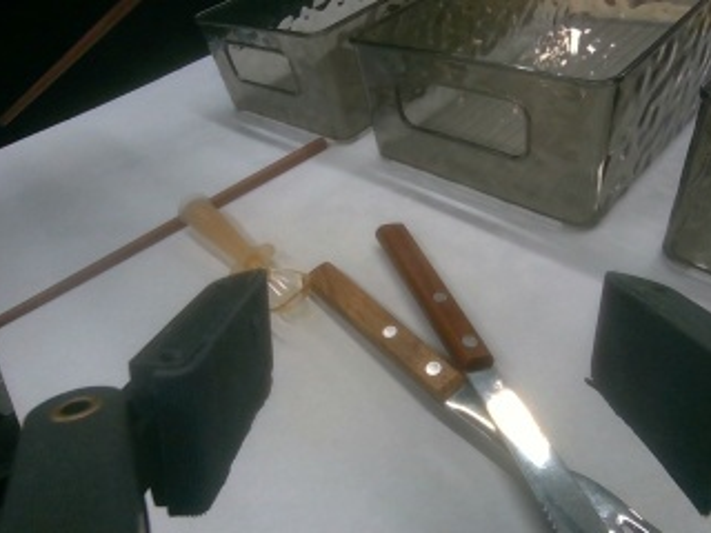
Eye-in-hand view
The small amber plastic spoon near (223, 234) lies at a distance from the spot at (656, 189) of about 24 cm.
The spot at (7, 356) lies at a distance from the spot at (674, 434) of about 30 cm.
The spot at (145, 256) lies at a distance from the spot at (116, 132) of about 20 cm.
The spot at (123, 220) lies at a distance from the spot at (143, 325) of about 11 cm.
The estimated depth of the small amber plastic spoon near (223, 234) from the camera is 28 cm.
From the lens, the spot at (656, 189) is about 24 cm away.
